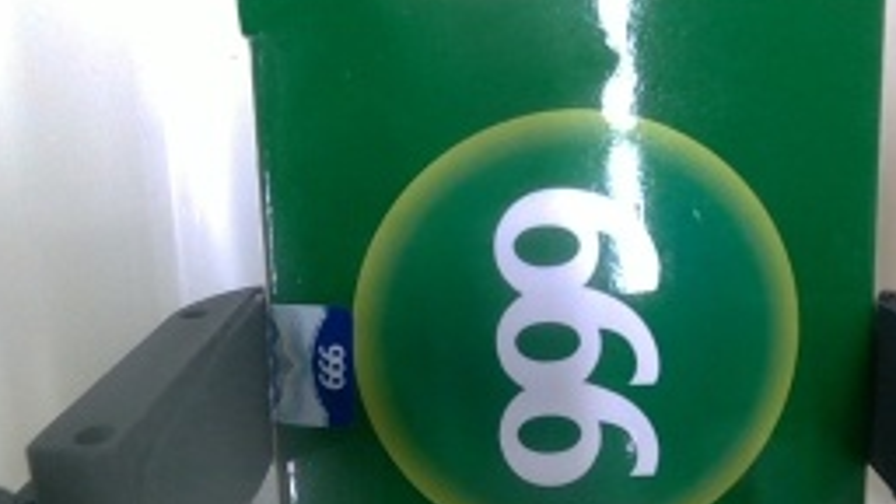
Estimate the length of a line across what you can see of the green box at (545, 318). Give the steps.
Real span ≈ 6.6 cm
Edges: (276, 323), (868, 313)
Span in the image = sqrt((868 - 276)^2 + (323 - 313)^2) = 592 px
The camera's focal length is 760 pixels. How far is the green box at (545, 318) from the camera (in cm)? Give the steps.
Depth = focal length * real span / span in the image = 760 * 6.6 / 592 = 8.5 cm
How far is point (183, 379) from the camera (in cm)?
7.2
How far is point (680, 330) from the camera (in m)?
0.082
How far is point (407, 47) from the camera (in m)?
0.078
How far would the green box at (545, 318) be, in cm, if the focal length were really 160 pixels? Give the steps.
Depth = focal length * real span / span in the image = 160 * 6.6 / 592 = 1.8 cm
